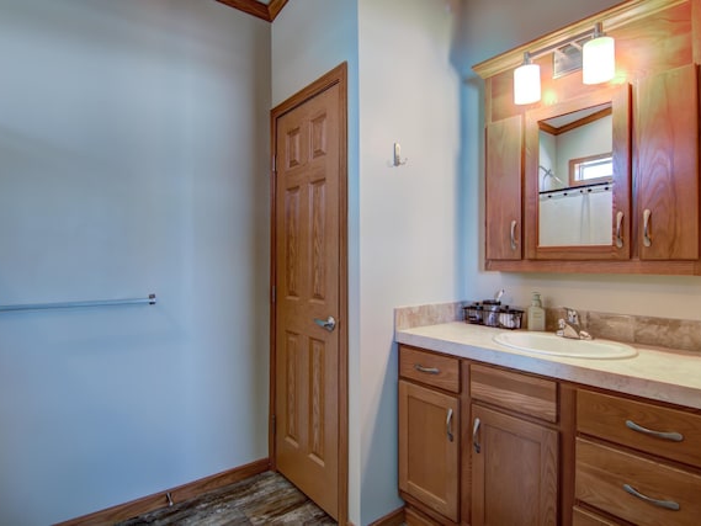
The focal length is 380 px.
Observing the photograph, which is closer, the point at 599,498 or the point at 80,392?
the point at 599,498

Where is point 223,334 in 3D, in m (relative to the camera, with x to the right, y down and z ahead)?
(-0.72, 0.40, 2.15)

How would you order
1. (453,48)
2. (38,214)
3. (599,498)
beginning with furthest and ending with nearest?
1. (453,48)
2. (38,214)
3. (599,498)

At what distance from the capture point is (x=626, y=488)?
113 centimetres

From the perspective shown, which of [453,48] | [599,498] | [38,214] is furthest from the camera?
[453,48]

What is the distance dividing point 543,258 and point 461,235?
47 centimetres

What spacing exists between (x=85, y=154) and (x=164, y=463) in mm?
1569

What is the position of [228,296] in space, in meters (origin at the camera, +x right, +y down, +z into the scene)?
(-0.70, 0.19, 2.16)

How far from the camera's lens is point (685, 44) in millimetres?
1424

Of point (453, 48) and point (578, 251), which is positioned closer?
point (578, 251)

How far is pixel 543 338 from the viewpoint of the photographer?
170 cm

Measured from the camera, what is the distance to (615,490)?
1155mm

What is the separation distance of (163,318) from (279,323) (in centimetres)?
62

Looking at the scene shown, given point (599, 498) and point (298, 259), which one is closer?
point (599, 498)

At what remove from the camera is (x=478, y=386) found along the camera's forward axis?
1.52 m

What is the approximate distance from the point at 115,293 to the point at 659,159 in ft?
7.80

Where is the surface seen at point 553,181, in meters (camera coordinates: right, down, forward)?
(0.93, -0.37, 1.77)

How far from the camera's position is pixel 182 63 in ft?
6.57

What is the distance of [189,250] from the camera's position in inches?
79.6

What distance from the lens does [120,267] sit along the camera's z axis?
182cm

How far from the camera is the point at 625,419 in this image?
1143 millimetres

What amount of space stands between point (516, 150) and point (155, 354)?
206 cm

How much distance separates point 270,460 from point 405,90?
219cm
